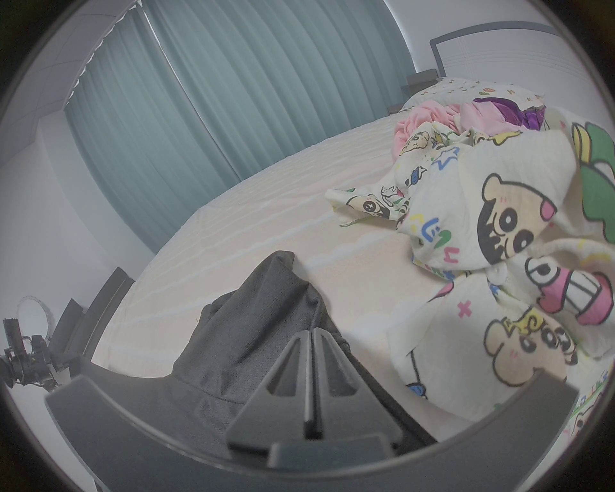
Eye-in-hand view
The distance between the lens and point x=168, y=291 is 27.9 centimeters.
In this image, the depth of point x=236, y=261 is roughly 23.5 centimeters.
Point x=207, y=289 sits 21.5 centimeters from the camera.
